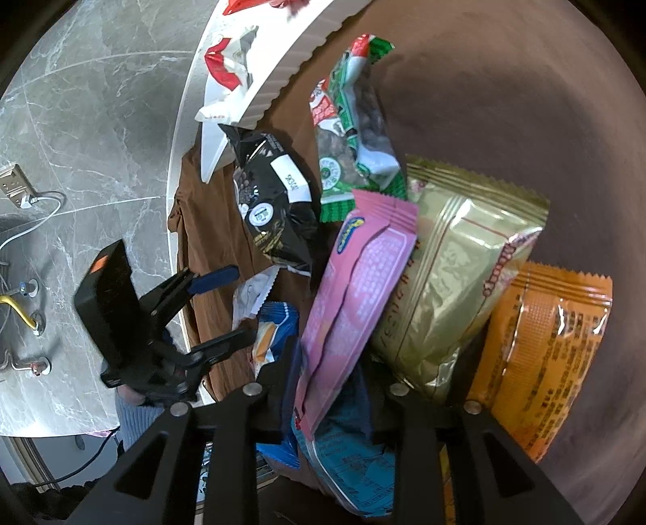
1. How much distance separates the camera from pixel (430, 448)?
Its depth is about 49 millimeters.
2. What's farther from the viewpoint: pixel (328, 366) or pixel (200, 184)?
Pixel (200, 184), by depth.
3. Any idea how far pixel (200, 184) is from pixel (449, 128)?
Estimated: 408 millimeters.
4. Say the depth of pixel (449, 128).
It's about 72 millimeters away.
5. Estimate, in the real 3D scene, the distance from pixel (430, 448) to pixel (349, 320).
My estimate is 52 millimeters.
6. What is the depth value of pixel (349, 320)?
It's 87 millimeters away.
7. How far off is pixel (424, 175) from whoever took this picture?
Around 79 millimeters.
